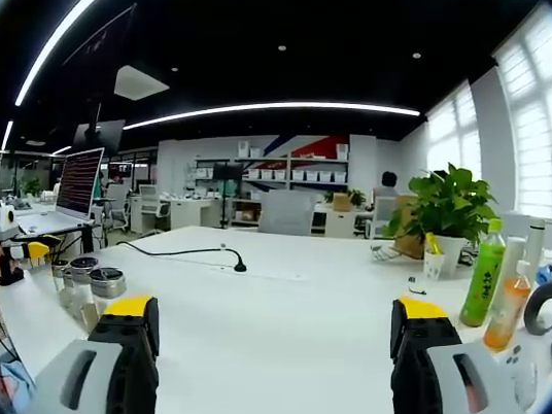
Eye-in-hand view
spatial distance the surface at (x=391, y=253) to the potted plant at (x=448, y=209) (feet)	1.2
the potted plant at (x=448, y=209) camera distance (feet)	1.6
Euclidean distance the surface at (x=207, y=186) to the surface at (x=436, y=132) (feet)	17.5
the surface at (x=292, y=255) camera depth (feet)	2.6
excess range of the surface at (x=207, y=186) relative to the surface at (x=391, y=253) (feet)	15.3
